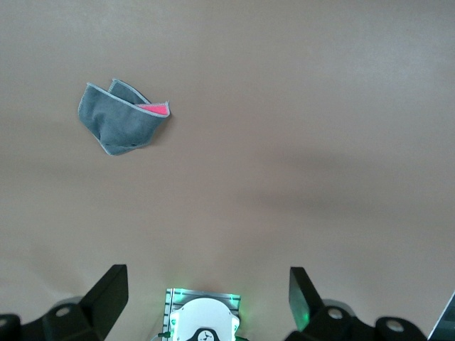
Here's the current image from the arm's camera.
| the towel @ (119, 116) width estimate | 0.16 meters |
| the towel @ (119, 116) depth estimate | 0.53 meters |
